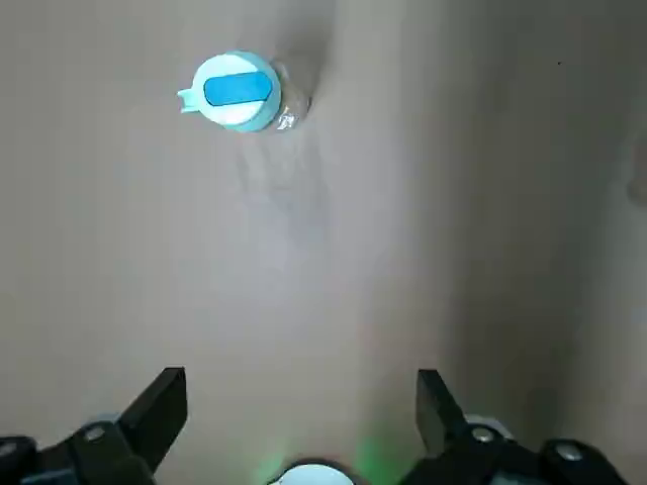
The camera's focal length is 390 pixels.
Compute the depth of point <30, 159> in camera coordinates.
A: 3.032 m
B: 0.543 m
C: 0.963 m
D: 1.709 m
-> B
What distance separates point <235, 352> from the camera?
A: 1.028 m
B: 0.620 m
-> B
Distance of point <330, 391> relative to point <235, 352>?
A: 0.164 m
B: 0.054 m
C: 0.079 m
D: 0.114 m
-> A
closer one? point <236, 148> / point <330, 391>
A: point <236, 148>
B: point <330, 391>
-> A
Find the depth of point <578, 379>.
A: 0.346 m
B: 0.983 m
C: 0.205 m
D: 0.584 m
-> D
